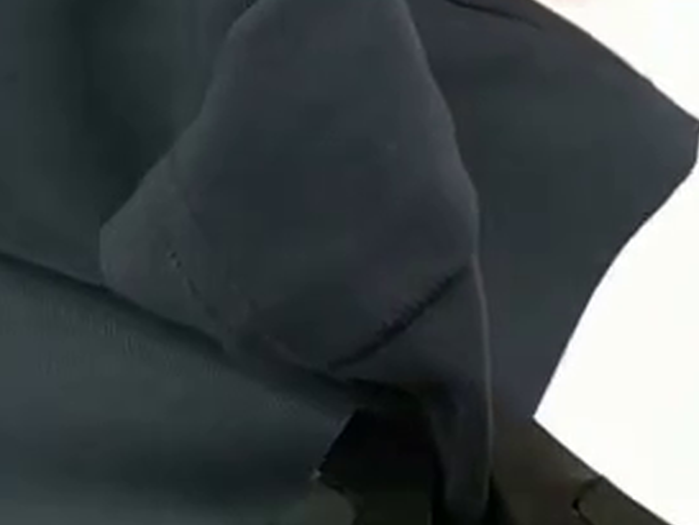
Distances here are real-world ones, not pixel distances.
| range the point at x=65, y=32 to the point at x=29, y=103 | 0.6 in |
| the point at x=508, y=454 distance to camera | 3.1 in |
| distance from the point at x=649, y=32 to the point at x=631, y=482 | 5.6 in |
